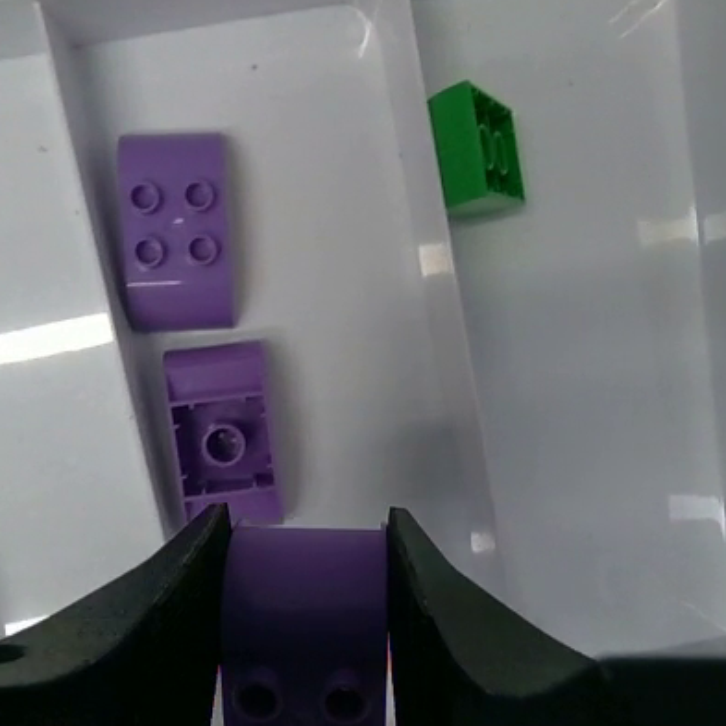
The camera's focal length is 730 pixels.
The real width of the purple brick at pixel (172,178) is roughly 32 millimetres.
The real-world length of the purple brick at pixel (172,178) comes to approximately 58 millimetres.
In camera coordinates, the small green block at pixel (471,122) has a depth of 213 millimetres.
